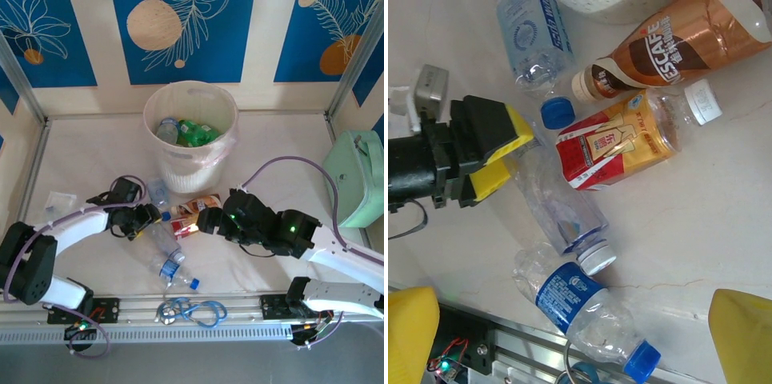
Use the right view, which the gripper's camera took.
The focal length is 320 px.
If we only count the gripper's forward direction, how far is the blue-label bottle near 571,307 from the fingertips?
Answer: 12.7 centimeters
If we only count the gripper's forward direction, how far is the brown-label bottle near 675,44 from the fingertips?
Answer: 17.2 centimeters
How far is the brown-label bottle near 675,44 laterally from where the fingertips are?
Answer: Right: 7.1 centimeters
